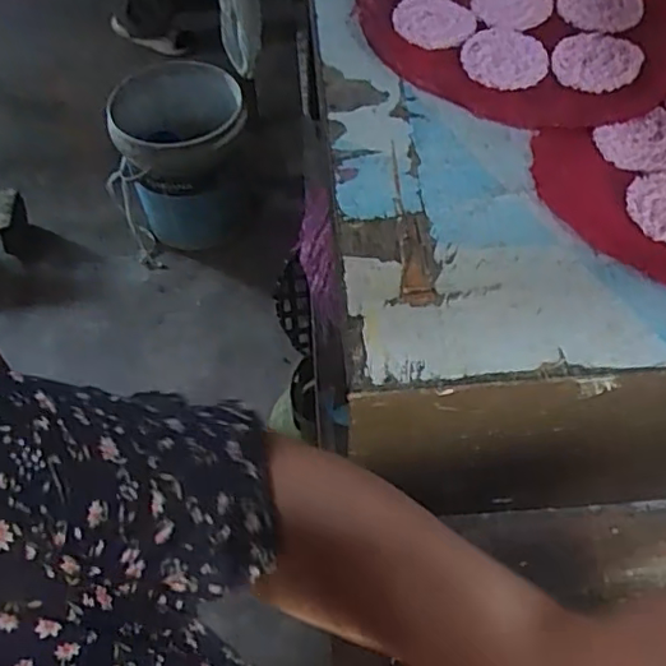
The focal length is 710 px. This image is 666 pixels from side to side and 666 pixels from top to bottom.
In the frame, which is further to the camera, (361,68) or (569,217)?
(361,68)

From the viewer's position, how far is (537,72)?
25.54 inches

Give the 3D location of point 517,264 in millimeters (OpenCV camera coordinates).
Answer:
(137, -51, 526)

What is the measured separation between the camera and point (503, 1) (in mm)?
700

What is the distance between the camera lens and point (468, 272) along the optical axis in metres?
0.52

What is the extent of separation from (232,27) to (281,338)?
75.1 cm

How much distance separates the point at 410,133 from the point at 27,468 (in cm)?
44.7

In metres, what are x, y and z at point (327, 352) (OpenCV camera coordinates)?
(-0.006, 0.021, 0.758)

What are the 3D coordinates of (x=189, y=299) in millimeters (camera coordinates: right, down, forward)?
(-355, -84, 1756)

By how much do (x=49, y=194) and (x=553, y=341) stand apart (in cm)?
176.9

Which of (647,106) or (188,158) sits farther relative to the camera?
(188,158)

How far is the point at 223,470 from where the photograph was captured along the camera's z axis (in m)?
0.33

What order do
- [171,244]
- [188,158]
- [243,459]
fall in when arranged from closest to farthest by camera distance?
1. [243,459]
2. [188,158]
3. [171,244]

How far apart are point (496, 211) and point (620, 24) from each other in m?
0.28

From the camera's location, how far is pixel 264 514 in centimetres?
32.6

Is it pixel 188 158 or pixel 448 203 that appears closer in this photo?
pixel 448 203

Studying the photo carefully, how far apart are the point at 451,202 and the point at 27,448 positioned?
15.33 inches

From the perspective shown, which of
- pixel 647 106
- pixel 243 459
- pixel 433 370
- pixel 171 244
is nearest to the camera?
pixel 243 459

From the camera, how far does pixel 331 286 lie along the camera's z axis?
0.81 metres

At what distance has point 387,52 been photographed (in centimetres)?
66.1

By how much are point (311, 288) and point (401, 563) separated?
54.0 cm

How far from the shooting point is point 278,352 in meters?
1.62

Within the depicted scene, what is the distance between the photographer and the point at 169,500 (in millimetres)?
307
